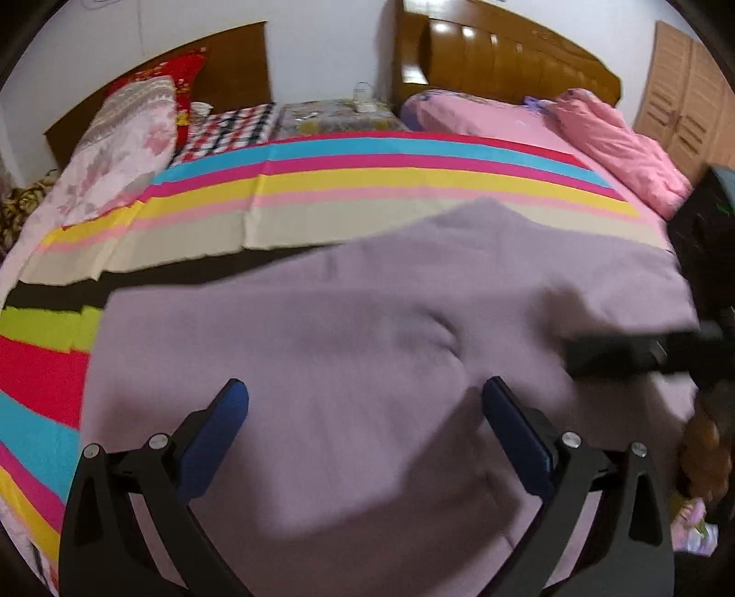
(1) Could you estimate how far the surface at (412,145) is from the camera?
(A) 0.339 metres
(B) 0.507 metres
Solution: (A)
(2) Which one is closer to the lens, the surface at (154,374) or the surface at (330,194), in this image?
(A) the surface at (330,194)
(B) the surface at (154,374)
Solution: (B)
(3) At what distance from the camera does the surface at (190,110) appear?
(A) 1.867 metres
(B) 0.802 metres
(C) 1.224 metres
Solution: (B)
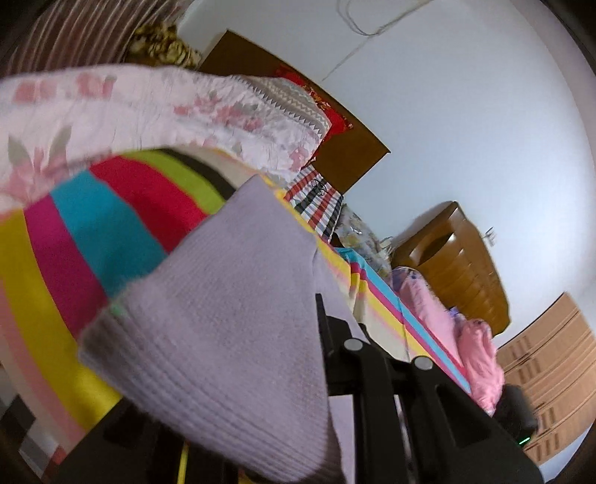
(4) Could you estimate how far the surface at (482,215) is from the camera?
(A) 1.426 metres
(B) 3.073 metres
Solution: (A)
(5) Which one is closer to the lens, the surface at (371,310) or the surface at (234,61), in this image?
(A) the surface at (234,61)
(B) the surface at (371,310)
Solution: (B)
(6) At what distance from the camera does the surface at (337,168) appear?
(A) 0.731 metres
(B) 0.171 metres
(C) 0.354 metres
(D) 1.511 metres
Solution: (D)
